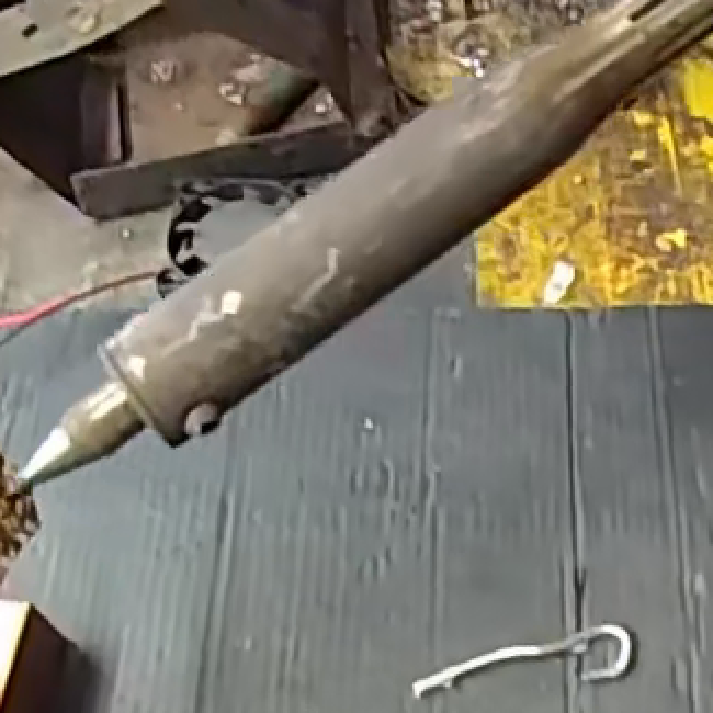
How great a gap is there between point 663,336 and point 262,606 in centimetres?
11.9

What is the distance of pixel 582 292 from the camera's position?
330 mm

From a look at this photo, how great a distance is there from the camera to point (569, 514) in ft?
0.952

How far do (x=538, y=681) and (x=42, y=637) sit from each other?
0.111 metres

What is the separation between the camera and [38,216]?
376mm

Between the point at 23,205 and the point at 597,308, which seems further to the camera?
the point at 23,205

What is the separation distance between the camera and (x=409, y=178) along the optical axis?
19.3 centimetres

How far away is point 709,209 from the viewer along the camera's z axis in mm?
338

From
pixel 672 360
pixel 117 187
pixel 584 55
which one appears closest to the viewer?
pixel 584 55

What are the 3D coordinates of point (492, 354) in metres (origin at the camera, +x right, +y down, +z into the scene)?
(0.035, -0.001, 0.320)

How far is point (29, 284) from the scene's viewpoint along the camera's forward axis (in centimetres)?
36.3

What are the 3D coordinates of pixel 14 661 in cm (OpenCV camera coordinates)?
(-7.5, 6.7, 28.0)

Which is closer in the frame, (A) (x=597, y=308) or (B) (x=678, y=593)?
(B) (x=678, y=593)

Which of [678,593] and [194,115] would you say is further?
[194,115]

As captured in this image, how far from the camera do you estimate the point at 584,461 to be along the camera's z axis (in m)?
0.297

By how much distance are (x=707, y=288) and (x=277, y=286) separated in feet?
0.550

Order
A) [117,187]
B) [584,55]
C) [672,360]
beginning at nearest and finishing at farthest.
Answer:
1. [584,55]
2. [672,360]
3. [117,187]

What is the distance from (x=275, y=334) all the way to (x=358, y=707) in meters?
0.114

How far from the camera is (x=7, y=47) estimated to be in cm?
32.6

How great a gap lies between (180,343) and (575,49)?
7.8cm

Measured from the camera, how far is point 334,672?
0.279 m

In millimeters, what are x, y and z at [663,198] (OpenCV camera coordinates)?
(84, -43, 342)

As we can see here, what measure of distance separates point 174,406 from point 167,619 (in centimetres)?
11.4
